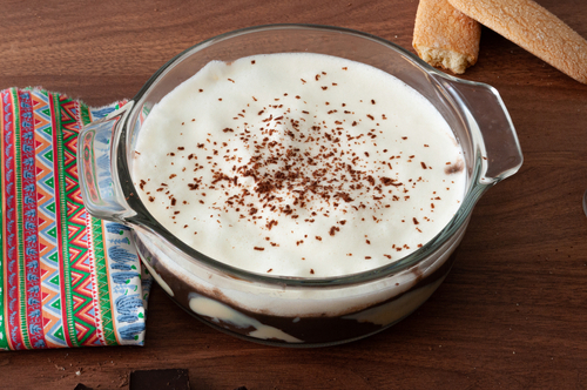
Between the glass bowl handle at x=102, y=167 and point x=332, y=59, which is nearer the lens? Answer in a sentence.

Of point x=332, y=59 and the glass bowl handle at x=102, y=167, the shallower in depth is the glass bowl handle at x=102, y=167.

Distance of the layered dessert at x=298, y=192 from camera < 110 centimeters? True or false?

True.

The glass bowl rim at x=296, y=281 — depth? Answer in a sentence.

The distance from the camera to the glass bowl rim at x=296, y=281 is 45.5 centimeters.

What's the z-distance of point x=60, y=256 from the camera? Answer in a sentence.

Along the camera's viewing axis, point x=60, y=256 is 53.8 centimeters out.

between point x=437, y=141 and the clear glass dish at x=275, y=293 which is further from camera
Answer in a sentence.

Measured from the camera, the farther of point x=437, y=141 and the clear glass dish at x=275, y=293 is point x=437, y=141.

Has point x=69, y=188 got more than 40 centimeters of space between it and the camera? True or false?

True.

